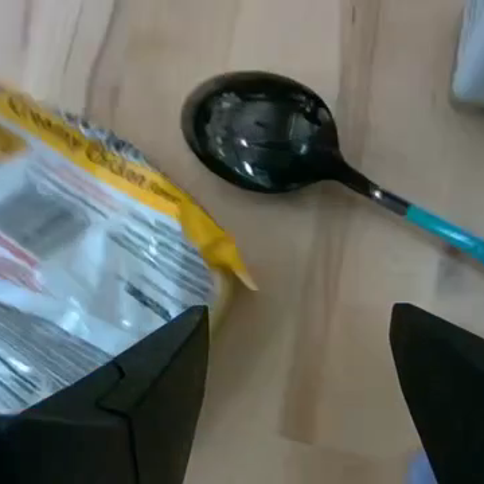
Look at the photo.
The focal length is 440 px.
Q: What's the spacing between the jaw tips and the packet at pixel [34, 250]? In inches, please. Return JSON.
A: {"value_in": 3}
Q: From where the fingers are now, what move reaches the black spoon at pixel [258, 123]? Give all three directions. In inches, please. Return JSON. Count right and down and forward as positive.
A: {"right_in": 0, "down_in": -2, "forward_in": 2}
